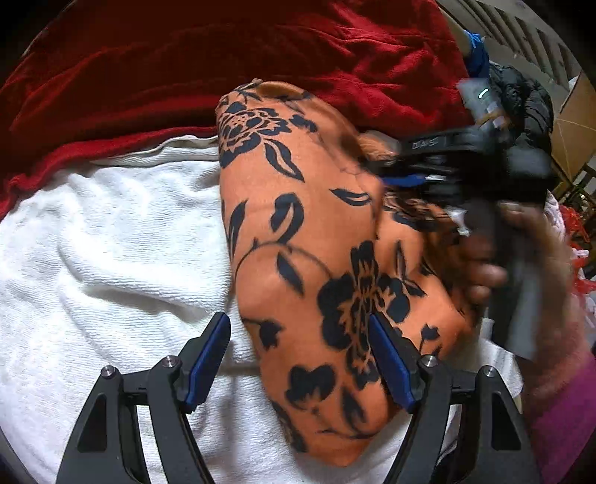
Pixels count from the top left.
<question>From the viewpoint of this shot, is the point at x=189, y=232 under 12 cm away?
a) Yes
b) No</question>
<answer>b</answer>
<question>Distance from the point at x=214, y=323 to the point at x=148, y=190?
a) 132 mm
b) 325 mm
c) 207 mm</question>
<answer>a</answer>
